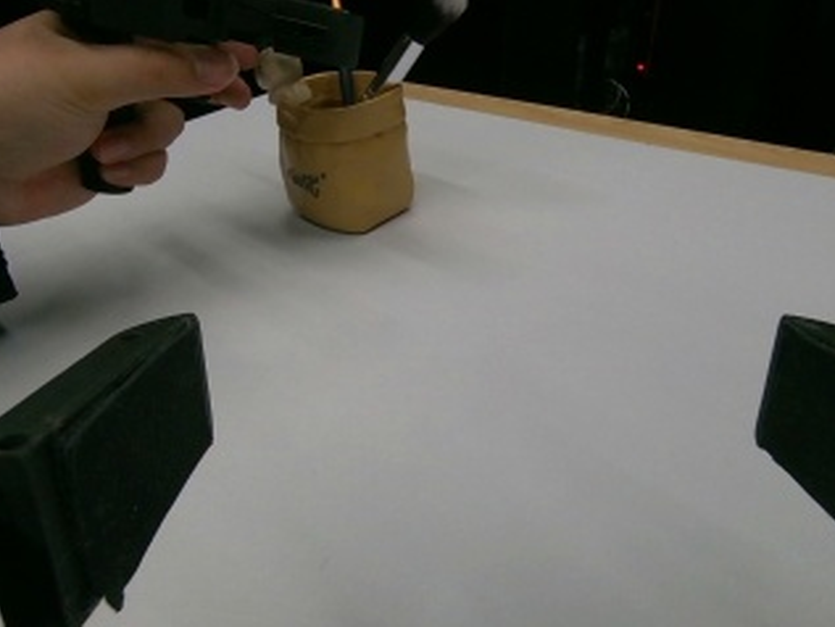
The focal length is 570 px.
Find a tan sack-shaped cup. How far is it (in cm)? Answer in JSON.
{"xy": [343, 140], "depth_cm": 31.3}
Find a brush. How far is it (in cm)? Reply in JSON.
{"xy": [433, 22], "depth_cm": 30.2}
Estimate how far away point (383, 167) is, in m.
0.332
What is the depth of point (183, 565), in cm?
18.0
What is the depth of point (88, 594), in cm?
6.2
